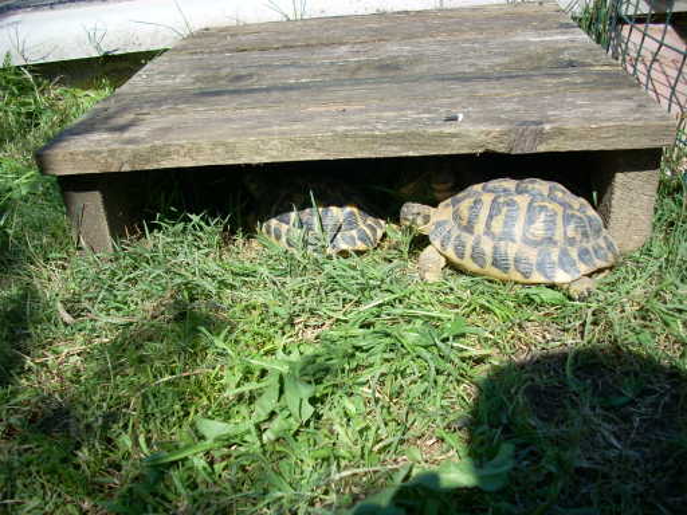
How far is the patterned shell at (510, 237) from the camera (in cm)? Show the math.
Opposite edges: (425, 235), (615, 243)
Real size ≈ 19.1 cm
Size in pixels = √((615 - 425)² + (243 - 235)²) = 190 px
Focal length ≈ 730 px
Depth = focal length × real size / size in pixels = 730 × 19.1 / 190 = 73.4 cm
